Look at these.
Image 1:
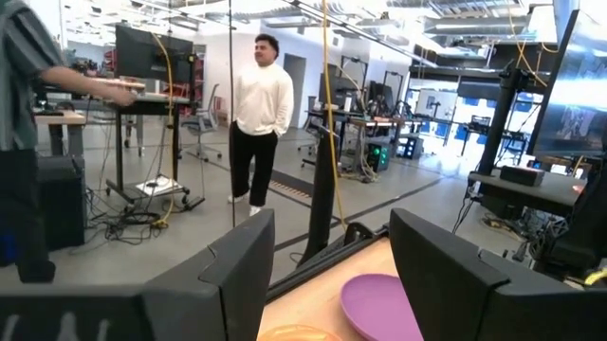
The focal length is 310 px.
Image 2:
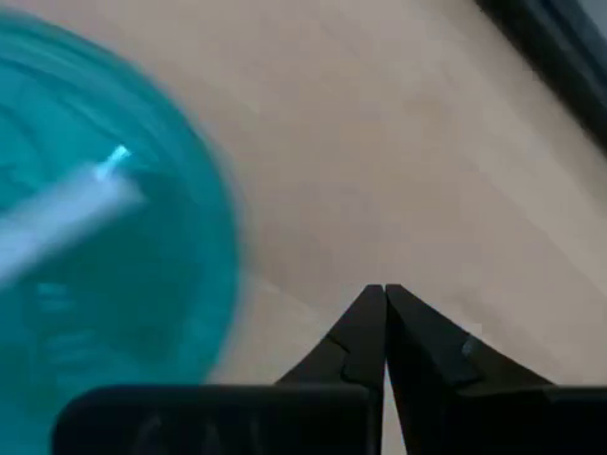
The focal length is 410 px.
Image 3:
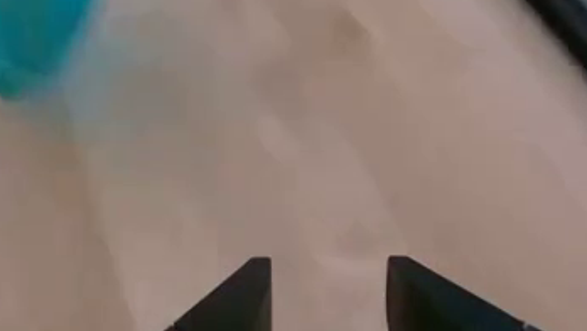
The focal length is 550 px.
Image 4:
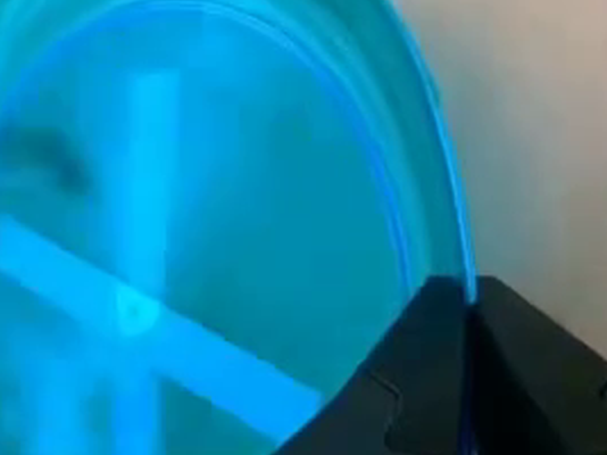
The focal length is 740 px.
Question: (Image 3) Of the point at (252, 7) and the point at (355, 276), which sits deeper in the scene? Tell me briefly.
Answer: Looks like the point at (252, 7).

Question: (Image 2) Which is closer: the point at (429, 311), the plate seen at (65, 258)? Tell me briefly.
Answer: The point at (429, 311) sits closer.

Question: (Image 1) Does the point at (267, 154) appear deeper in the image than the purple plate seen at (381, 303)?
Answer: Yep.

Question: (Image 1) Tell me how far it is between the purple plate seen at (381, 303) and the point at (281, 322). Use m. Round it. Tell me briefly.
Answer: Somewhere around 0.2 m.

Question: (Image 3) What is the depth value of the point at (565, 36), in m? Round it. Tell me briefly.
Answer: Roughly 0.4 m.

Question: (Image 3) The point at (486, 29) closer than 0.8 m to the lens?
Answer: Yep.

